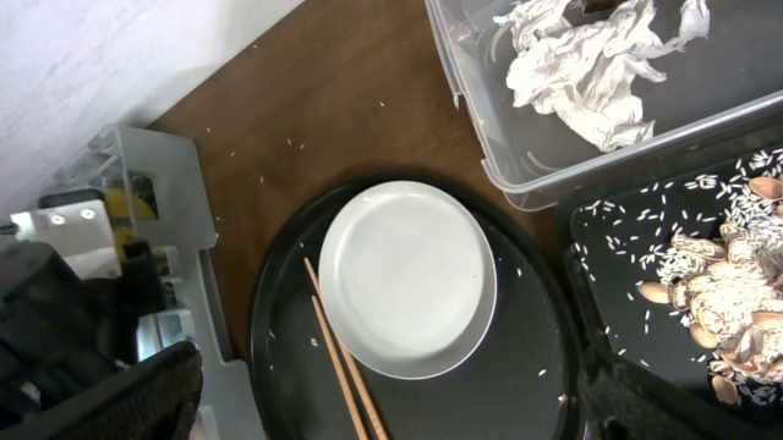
From the viewpoint of this photo, the white plate @ (406, 268) is 15.5 in away.
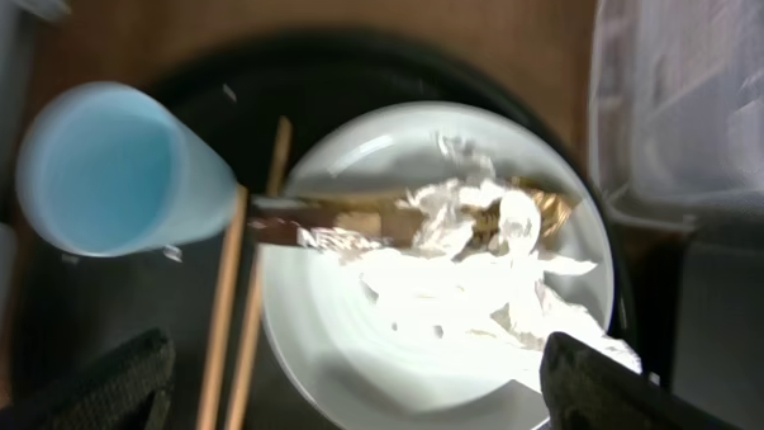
From the viewpoint of this photo, the white plate @ (382, 381) is 9.4 in away.
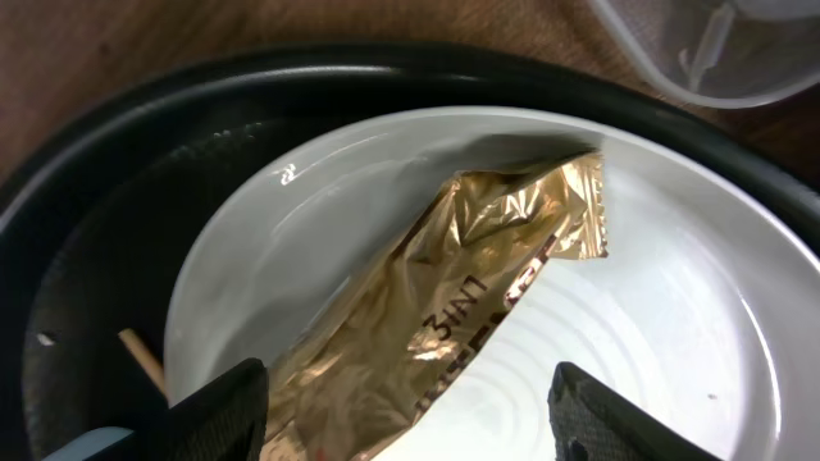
From the viewpoint of this photo, the white plate @ (684, 318) is 4.3 in away.
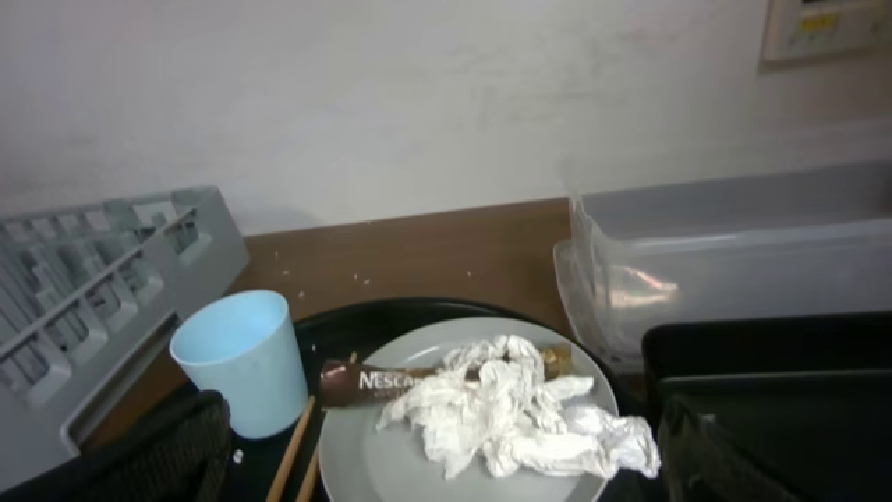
From the viewpoint of this photo, the blue cup @ (237, 333) is 13.5 in away.
